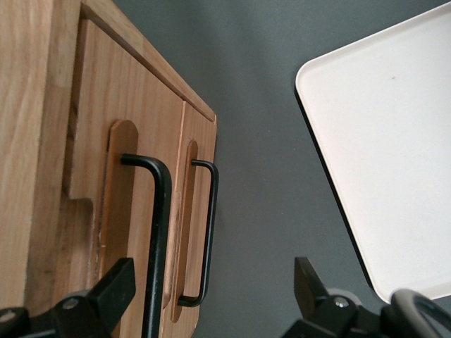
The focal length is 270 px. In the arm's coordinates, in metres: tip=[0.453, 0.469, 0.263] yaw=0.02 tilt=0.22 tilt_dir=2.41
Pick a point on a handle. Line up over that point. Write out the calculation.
Handle: pixel (158, 169)
Spot straight below the gripper: (252, 206)
Error right in the image ≈ -0.031 m
Error up in the image ≈ 0.055 m
Image right, in the arm's axes = (cos(yaw), sin(yaw)) = (cos(0.02), sin(0.02)) = (1.000, 0.020)
Image up, in the arm's axes = (-sin(yaw), cos(yaw)) = (-0.020, 1.000)
Move = error right · image right + error up · image up = -0.031 · (1.000, 0.020) + 0.055 · (-0.020, 1.000) = (-0.032, 0.054) m
Goal = tip + move = (0.453, 0.469) + (-0.032, 0.054) = (0.421, 0.523) m
Length of the move = √((-0.032)² + 0.054²) = 0.063 m
Lined up to begin with (within 0.02 m)? 0.063 ≥ 0.02, so no
